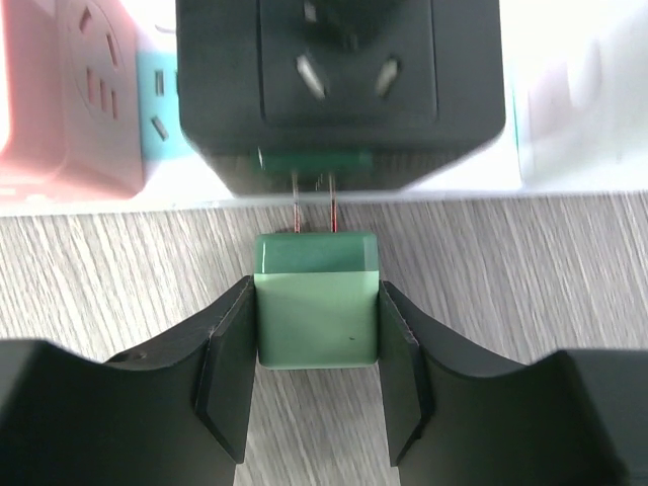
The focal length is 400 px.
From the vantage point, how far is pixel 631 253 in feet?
0.555

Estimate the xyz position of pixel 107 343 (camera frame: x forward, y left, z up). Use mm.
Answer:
(147, 82, -38)

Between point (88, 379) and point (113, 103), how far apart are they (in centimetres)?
9.5

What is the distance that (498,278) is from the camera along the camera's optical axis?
16.3 centimetres

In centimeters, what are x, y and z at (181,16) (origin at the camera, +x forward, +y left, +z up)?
(6.7, 2.5, 3.9)

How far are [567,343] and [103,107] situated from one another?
0.189 metres

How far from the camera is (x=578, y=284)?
167 mm

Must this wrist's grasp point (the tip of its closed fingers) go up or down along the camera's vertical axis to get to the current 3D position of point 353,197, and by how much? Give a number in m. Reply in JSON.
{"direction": "up", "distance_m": 0.036}

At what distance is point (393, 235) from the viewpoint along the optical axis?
159mm

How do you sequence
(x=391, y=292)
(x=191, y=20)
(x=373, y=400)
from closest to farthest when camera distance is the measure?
(x=191, y=20) → (x=391, y=292) → (x=373, y=400)

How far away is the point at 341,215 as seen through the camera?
0.157 meters

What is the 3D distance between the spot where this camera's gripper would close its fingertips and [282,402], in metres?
0.046

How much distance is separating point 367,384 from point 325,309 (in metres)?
0.049

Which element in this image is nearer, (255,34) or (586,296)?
(255,34)

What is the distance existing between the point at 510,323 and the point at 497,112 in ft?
0.385

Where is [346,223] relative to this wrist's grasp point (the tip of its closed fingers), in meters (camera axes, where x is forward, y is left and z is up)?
(0.008, -0.011, 0.026)

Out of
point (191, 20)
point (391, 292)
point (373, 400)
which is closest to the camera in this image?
point (191, 20)

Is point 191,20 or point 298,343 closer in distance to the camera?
point 191,20

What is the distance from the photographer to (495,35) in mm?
71

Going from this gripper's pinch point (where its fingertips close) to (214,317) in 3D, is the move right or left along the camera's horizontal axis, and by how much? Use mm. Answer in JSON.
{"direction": "left", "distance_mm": 26}

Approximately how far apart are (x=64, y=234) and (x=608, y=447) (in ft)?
0.550

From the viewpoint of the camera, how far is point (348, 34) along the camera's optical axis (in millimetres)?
68

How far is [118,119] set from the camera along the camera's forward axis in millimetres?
115

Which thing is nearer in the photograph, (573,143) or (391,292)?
(391,292)

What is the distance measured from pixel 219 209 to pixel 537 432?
5.19 inches

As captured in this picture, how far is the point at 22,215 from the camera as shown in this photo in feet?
0.476

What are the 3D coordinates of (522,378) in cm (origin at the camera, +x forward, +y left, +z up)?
(4.2, -2.1, -1.4)
